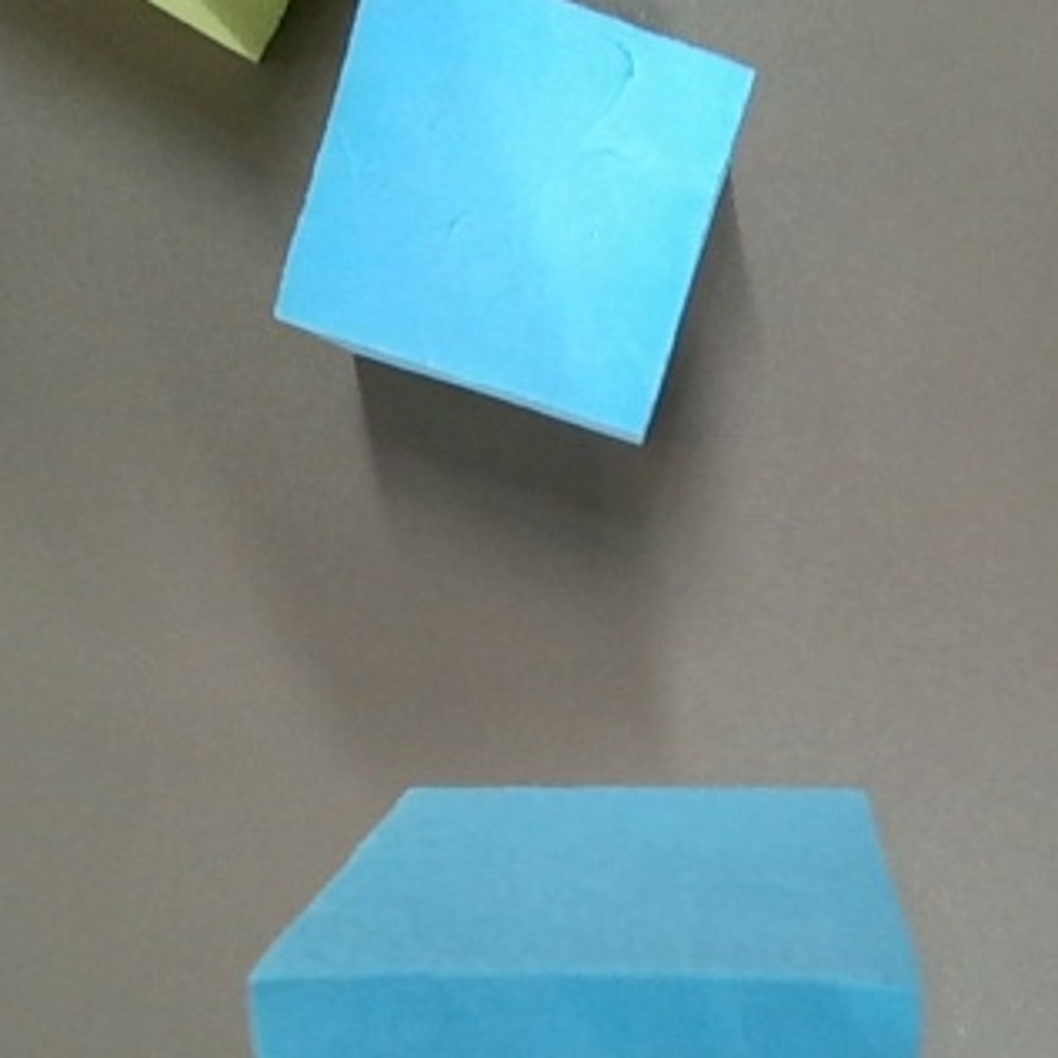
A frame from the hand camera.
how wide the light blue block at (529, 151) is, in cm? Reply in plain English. To fit around the light blue block at (529, 151), the fingers should spread 5.9 cm.
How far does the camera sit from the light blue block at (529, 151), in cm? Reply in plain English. From the viewpoint of this photo, the light blue block at (529, 151) is 19.8 cm away.
